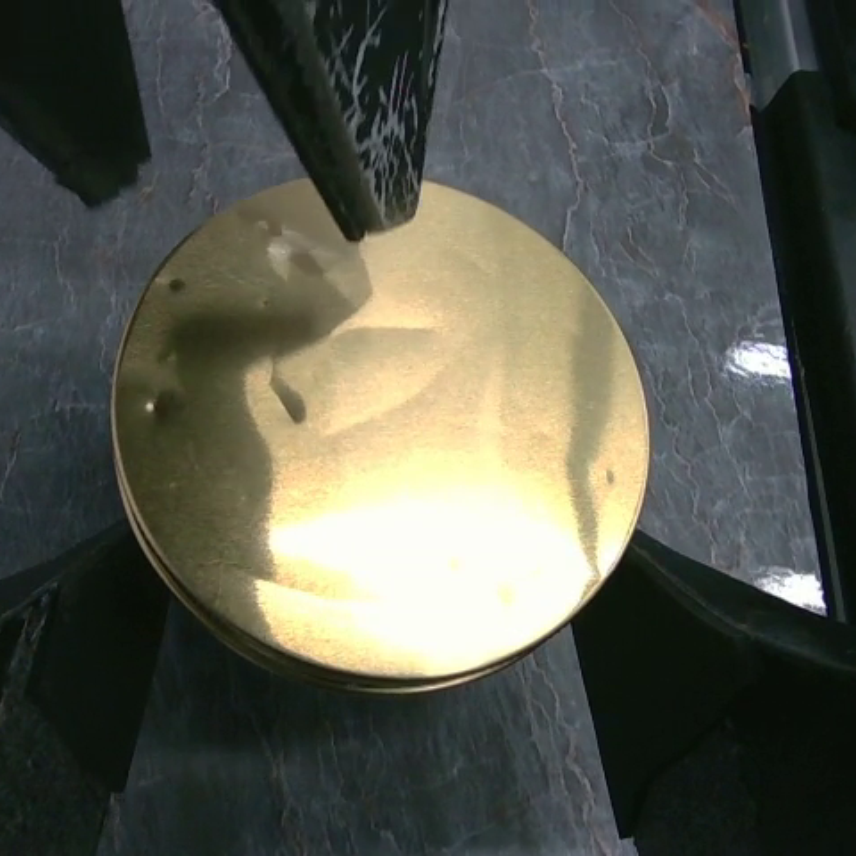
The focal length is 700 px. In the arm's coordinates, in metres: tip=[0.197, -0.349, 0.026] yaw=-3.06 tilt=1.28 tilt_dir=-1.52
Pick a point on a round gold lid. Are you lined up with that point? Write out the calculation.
Round gold lid: pixel (384, 453)
Where the gripper would land, going straight down: (368, 517)
Offset right in the image ≈ -0.002 m
Offset up in the image ≈ -0.005 m (measured in the arm's xy plane; from this camera angle, the point appears above the landing spot)
Image right, in the arm's axes = (cos(yaw), sin(yaw)) = (cos(-3.06), sin(-3.06)) = (-0.997, -0.082)
Image up, in the arm's axes = (-sin(yaw), cos(yaw)) = (0.082, -0.997)
Move = offset right · image right + offset up · image up = -0.002 · (-0.997, -0.082) + (-0.005) · (0.082, -0.997) = (0.002, 0.005) m
Target = tip + move = (0.197, -0.349) + (0.002, 0.005) = (0.199, -0.344) m
Length of the move = √(0.002² + 0.005²) = 0.005 m
Lined up (within 0.02 m)? 0.005 < 0.02, so yes
